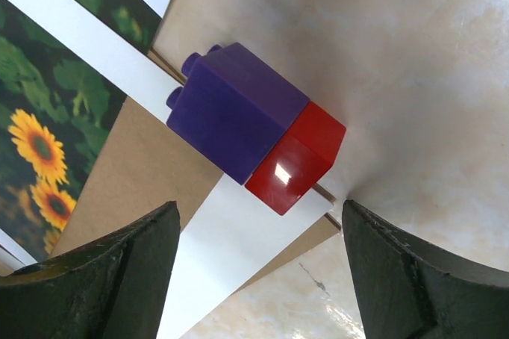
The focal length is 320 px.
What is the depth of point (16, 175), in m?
0.23
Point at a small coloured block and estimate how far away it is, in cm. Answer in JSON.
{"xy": [298, 161], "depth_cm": 11.0}
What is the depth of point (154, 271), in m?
0.11
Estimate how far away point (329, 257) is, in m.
0.17
